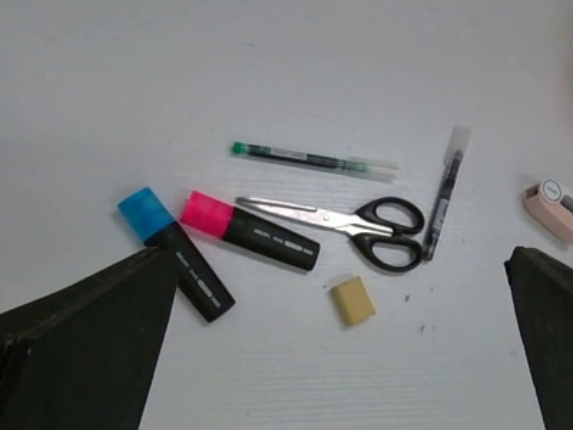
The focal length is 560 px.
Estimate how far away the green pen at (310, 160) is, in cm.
47.7
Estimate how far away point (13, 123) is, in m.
0.39
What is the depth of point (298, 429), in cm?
39.2
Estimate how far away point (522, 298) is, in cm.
14.1
